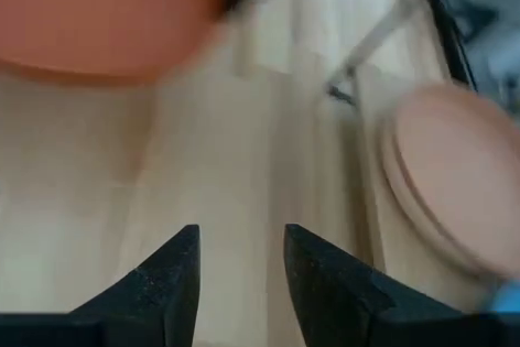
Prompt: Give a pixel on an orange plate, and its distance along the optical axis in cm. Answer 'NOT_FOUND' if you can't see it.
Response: <61, 25>, 21.6 centimetres

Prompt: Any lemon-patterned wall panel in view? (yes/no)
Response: no

